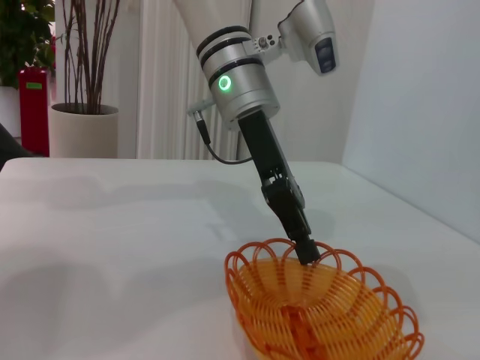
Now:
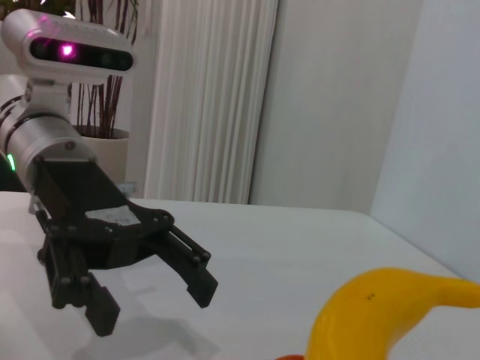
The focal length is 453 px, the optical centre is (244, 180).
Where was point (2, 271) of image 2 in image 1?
[50, 211]
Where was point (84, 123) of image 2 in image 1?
[72, 101]
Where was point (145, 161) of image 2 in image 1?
[136, 134]
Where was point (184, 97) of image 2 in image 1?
[170, 71]
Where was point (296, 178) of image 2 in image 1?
[279, 141]
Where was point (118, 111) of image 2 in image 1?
[105, 87]
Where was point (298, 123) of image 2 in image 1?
[278, 90]
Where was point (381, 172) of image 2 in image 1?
[350, 126]
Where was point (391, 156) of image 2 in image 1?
[357, 112]
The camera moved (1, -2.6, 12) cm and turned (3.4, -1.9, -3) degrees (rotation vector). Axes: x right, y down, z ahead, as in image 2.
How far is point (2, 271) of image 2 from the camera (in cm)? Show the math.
Same point in image 1: (50, 211)
Lens distortion: small
With the camera's turn undone = (50, 211) rotated by (-3.4, 1.9, 3) degrees = (65, 228)
Parallax in x = 65 - 2 = 63 px
Pixels from centre = 65 - 244 = -179 px
Depth = (focal length · move right - pixels from centre · move ahead) / parallax = (453 · 1 - (-179) · 12) / 63 = (453 - (-2148)) / 63 = 2601 / 63 = 41.3 cm
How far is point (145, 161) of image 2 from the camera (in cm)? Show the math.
Same point in image 1: (136, 134)
Lens distortion: small
With the camera's turn undone = (136, 134) rotated by (-3.4, 1.9, 3) degrees = (154, 156)
Parallax in x = 154 - 145 = 9 px, too small to triangulate
Depth by eye ≈ 173.0 cm
